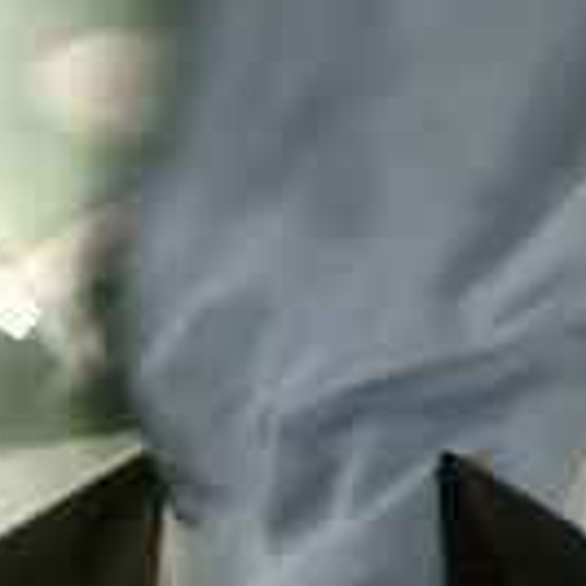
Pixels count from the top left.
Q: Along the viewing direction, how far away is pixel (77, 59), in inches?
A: 4.4
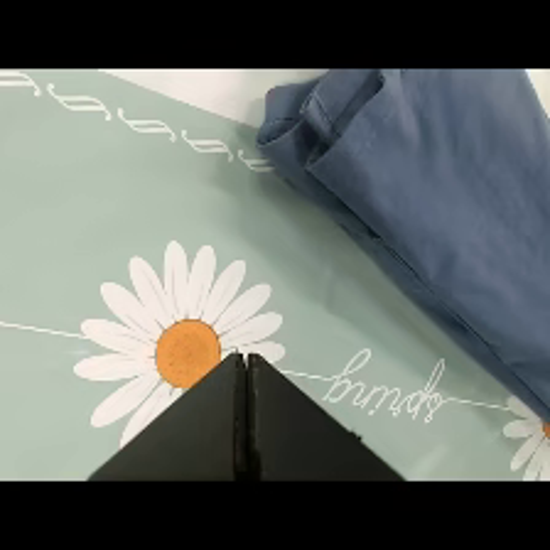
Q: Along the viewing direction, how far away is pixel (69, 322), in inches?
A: 11.4
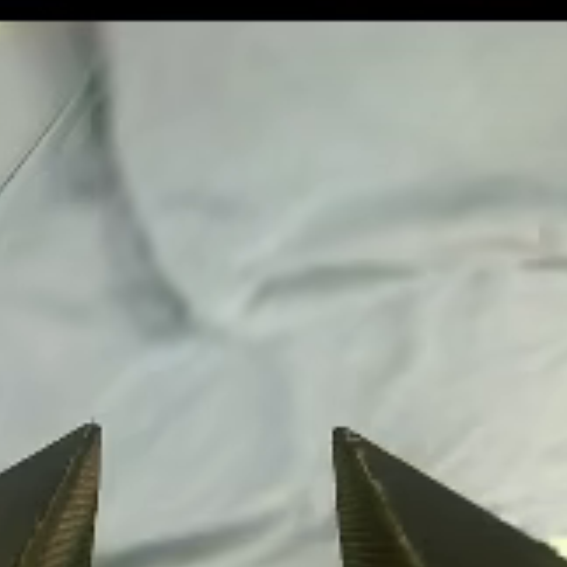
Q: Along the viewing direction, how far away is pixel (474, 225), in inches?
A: 12.1
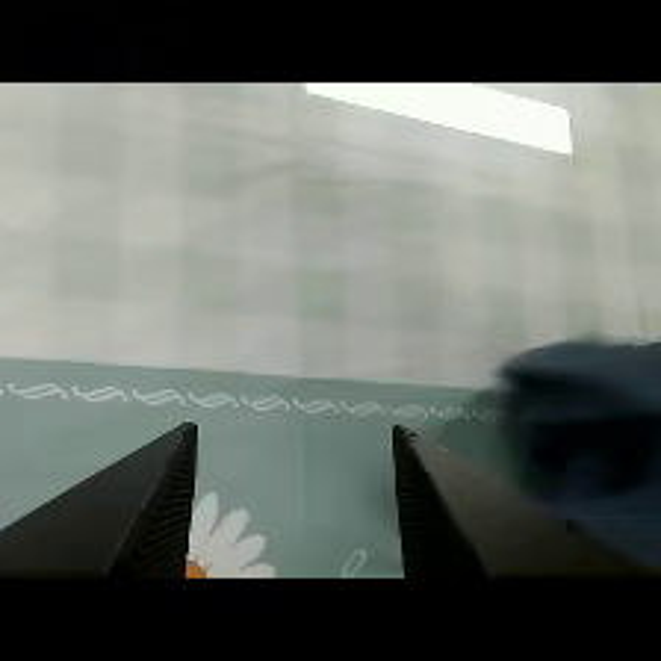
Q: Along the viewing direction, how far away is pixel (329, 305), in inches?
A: 19.3
